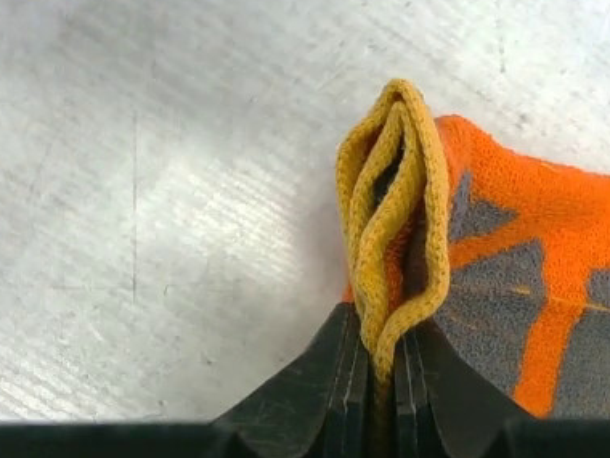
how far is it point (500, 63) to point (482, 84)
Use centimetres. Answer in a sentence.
Measured in 3D, the distance from point (500, 63) to point (482, 84) is 0.9 cm.
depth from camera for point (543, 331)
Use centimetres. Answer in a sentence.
Seen from the camera, point (543, 331) lies at a depth of 16.7 cm.
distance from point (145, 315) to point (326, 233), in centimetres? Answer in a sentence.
The vector from point (145, 315) to point (326, 233) has a length of 5.2 cm.
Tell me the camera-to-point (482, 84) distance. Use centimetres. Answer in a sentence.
In this image, the depth of point (482, 84) is roughly 18.4 cm.
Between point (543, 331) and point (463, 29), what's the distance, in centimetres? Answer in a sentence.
distance from point (543, 331) to point (463, 29) is roughly 9.2 cm
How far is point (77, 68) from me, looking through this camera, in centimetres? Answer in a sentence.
Relative to the camera, point (77, 68) sits at a depth of 17.2 cm.
